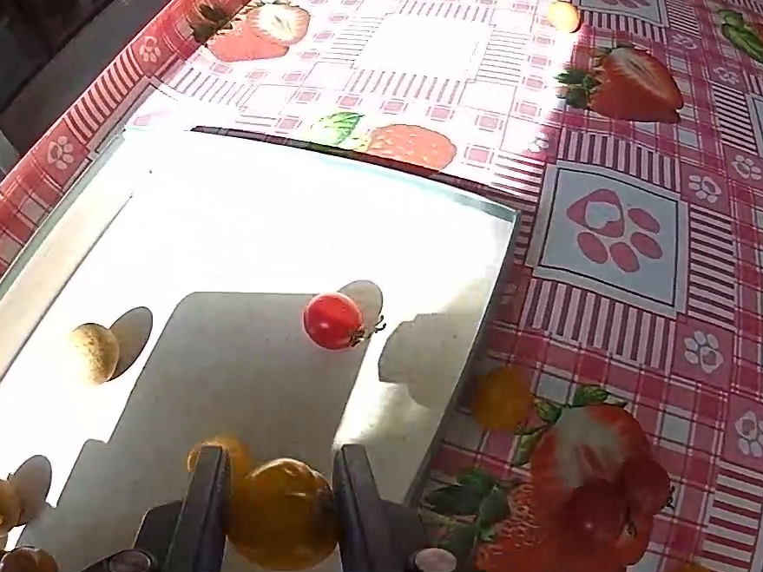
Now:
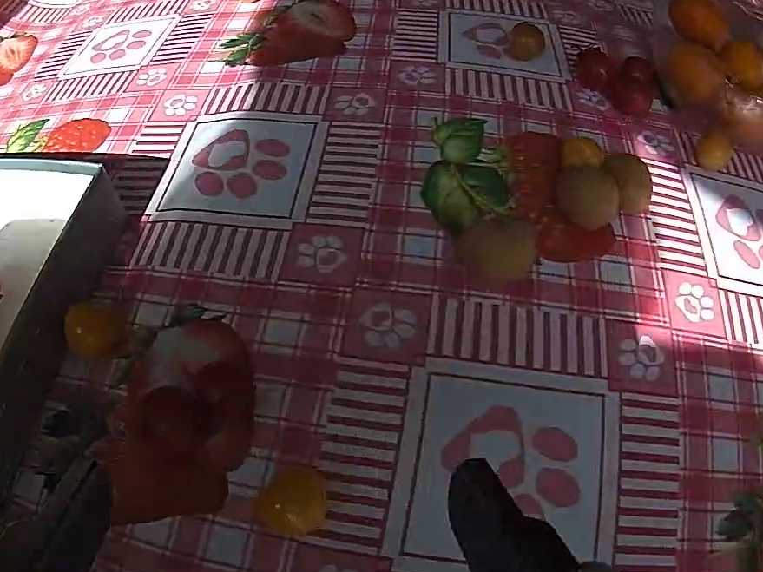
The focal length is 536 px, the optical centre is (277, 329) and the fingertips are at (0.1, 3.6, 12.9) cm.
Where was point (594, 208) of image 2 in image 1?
out of view
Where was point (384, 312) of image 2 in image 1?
[751, 421]
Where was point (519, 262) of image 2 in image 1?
out of view
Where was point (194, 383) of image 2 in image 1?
[614, 475]
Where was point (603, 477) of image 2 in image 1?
out of view
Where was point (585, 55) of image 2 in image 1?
out of view
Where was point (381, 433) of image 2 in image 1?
[744, 536]
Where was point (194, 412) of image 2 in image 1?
[627, 510]
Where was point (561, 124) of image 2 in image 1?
out of view
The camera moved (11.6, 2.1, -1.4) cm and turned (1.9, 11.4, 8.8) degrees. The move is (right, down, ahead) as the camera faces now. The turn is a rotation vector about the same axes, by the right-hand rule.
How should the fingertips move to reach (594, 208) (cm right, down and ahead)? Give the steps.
Same point in image 1: out of view, so can't triangulate
Depth by eye ≈ 17.6 cm
Right of the camera ≈ 12.2 cm
Down from the camera ≈ -4.6 cm
From the fingertips = (right, down, depth) - fingertips = (12.2, -4.6, 17.6) - (0.1, 3.6, 12.9) = (12.1, -8.2, 4.7) cm
Would the fingertips close on that exact spot? no
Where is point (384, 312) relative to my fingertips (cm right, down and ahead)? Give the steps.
Same point in image 1: (751, 421)
Lens distortion: too large to triangulate
Depth by eye ≈ 18.8 cm
Right of the camera = (x - centre x) × depth / focal length = (384 - 277) × 18.8 / 536 = 3.8 cm
Down from the camera = (y - centre y) × depth / focal length = (312 - 329) × 18.8 / 536 = -0.6 cm
From the fingertips = (right, down, depth) - fingertips = (3.8, -0.6, 18.8) - (0.1, 3.6, 12.9) = (3.7, -4.2, 5.9) cm
Would the fingertips close on that exact spot? no
